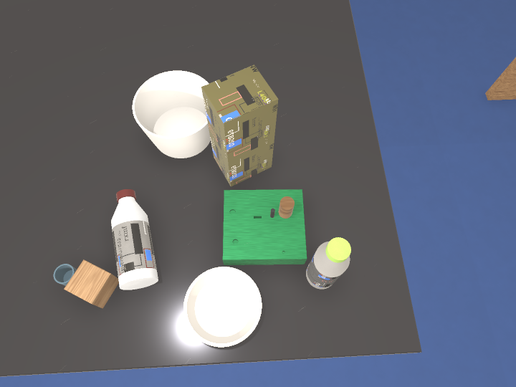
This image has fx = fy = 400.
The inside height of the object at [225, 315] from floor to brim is 0.014 m.
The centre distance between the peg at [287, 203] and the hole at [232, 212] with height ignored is 0.085 m.
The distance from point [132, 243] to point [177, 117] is 0.268 m.
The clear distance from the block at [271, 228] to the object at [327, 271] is 0.006 m.
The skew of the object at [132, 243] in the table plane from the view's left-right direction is 75°.
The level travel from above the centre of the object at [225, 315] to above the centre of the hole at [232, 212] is 0.145 m.
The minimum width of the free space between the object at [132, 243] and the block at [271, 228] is 0.101 m.
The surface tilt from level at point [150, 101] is 81°.
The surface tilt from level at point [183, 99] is 81°.
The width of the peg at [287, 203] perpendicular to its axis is 0.022 m.
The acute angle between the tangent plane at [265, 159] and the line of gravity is 0°.
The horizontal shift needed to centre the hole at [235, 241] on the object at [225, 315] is 0.096 m.
